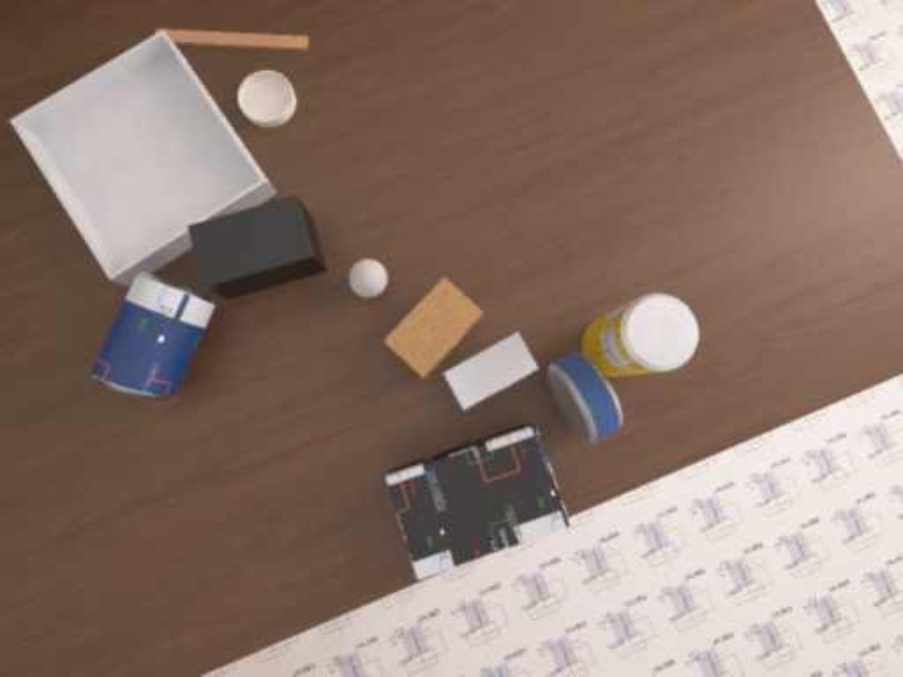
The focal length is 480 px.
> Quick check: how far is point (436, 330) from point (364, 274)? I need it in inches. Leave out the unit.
3.7
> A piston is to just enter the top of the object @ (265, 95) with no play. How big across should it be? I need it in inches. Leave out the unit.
2.3
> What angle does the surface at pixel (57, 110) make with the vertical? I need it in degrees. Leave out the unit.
2
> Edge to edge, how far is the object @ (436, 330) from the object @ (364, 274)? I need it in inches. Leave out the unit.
1.6
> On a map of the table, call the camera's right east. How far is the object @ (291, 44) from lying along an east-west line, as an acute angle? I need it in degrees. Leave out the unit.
3
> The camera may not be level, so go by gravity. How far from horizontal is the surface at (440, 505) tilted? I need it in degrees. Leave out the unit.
0
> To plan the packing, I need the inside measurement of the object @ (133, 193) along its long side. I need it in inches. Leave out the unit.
8.0
